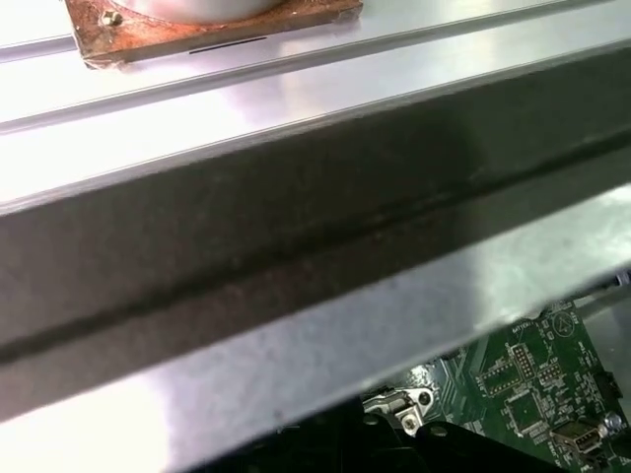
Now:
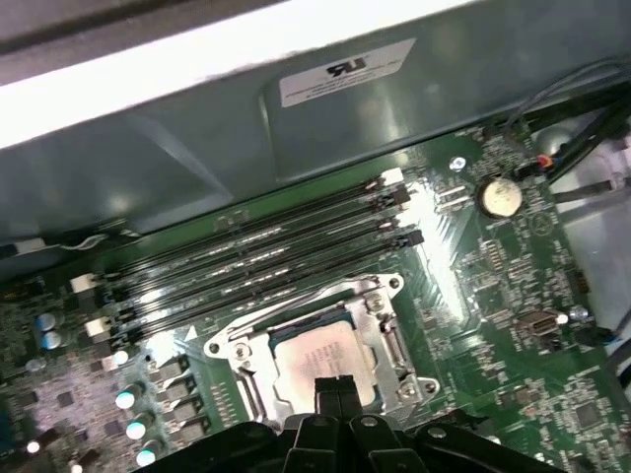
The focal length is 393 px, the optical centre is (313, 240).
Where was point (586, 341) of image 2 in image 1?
[624, 452]
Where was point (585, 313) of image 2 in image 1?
[619, 420]
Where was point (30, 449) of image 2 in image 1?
out of view
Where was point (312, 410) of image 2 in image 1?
out of view
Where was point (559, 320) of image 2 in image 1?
[601, 434]
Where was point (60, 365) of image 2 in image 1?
out of view
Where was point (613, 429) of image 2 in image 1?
out of view
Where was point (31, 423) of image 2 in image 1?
out of view
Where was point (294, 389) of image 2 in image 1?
out of view
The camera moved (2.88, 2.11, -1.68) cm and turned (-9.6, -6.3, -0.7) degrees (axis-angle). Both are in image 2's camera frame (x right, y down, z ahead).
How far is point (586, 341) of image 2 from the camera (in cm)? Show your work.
Match in image 1: (624, 452)
Lens distortion: small
With the camera's turn undone = (624, 452) rotated by (9.6, 6.3, 0.7) degrees = (670, 393)
Disparity in x = 670 - 586 = 84 px
Pixels from centre = 670 - 313 = 357 px
Depth = (focal length * move right - pixels from centre * move ahead) / disparity = (393 * 2.88 - 357 * (-1.68)) / 84 = (1131.84 - (-599.76)) / 84 = 1731.6 / 84 = 20.6 cm
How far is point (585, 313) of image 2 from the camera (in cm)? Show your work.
Match in image 1: (619, 420)
Lens distortion: small
With the camera's turn undone = (619, 420) rotated by (9.6, 6.3, 0.7) degrees = (670, 362)
Disparity in x = 670 - 585 = 85 px
Pixels from centre = 670 - 313 = 357 px
Depth = (focal length * move right - pixels from centre * move ahead) / disparity = (393 * 2.88 - 357 * (-1.68)) / 85 = (1131.84 - (-599.76)) / 85 = 1731.6 / 85 = 20.4 cm
